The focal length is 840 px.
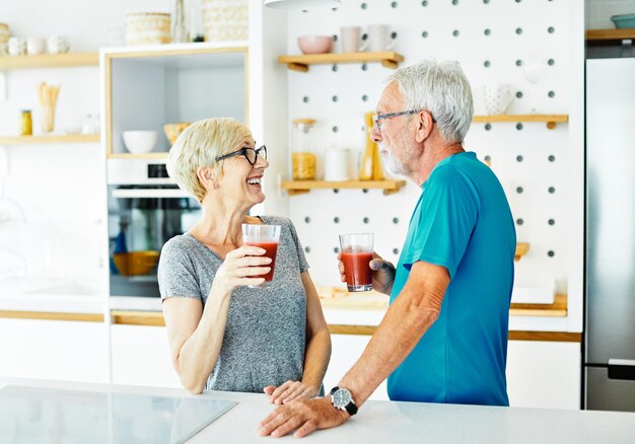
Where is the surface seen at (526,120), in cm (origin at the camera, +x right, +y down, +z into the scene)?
(92, -45, 366)

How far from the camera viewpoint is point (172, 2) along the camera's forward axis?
4.51 meters

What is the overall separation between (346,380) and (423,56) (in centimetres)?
254

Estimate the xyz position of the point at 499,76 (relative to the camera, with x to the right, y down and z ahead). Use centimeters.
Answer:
(85, -68, 391)

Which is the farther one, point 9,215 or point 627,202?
point 9,215

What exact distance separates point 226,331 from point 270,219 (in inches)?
17.2

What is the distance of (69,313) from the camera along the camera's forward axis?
13.3ft

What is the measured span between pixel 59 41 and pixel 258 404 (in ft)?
9.99

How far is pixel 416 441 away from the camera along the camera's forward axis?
1589 mm

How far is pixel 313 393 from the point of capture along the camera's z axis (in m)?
1.96

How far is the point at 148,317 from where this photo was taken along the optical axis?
3920 millimetres

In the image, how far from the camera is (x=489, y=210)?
194cm

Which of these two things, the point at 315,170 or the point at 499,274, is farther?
the point at 315,170

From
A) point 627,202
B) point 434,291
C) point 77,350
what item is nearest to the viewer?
point 434,291

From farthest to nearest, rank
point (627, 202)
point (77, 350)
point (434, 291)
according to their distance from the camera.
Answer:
point (77, 350) → point (627, 202) → point (434, 291)

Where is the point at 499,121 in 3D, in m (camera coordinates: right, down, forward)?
(0.80, -0.44, 3.68)

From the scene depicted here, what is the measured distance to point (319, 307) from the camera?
237cm

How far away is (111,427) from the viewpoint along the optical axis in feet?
5.65

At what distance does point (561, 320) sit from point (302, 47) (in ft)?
5.60

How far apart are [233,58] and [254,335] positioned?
208cm

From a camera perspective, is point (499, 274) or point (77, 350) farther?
point (77, 350)

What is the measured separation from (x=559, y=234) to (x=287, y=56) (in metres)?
1.51

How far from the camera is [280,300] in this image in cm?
222
